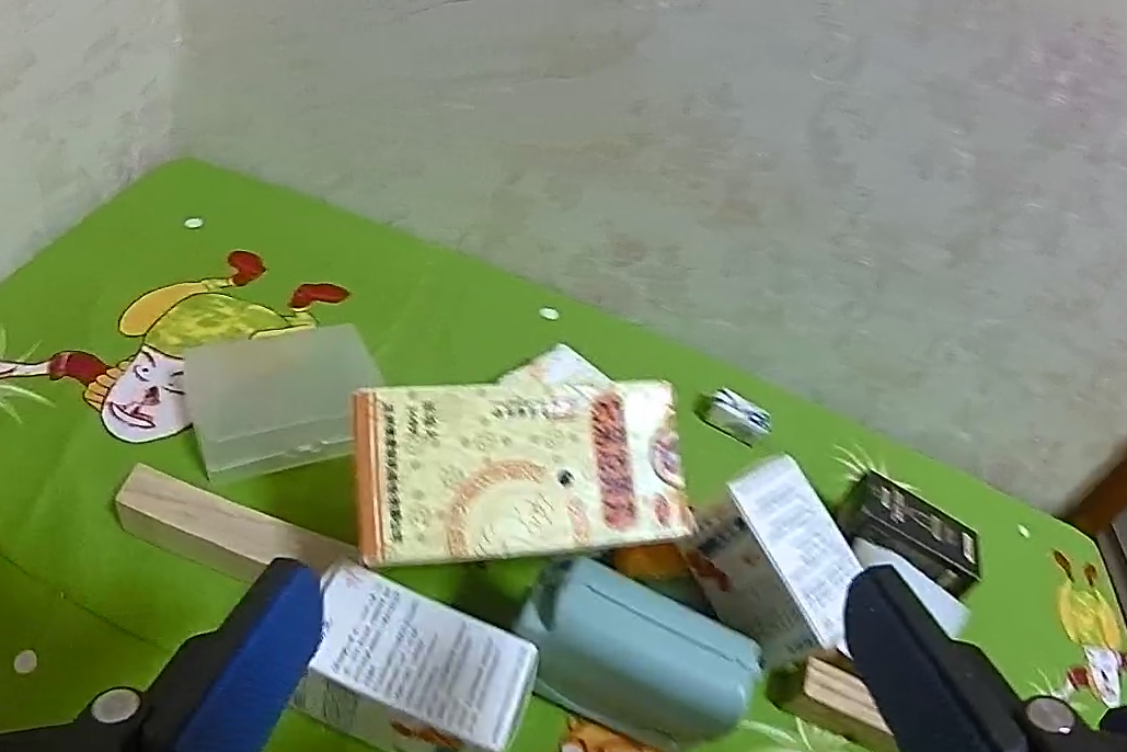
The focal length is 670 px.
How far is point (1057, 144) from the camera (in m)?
0.30
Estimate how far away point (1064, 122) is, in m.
0.29
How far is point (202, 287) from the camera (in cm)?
29.9
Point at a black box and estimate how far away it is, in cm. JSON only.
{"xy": [910, 532], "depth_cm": 30.5}
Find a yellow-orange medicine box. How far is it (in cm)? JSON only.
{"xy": [516, 477], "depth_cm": 18.9}
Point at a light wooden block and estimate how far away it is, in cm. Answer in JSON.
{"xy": [209, 532], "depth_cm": 19.6}
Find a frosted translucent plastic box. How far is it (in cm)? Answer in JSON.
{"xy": [275, 411], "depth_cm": 23.8}
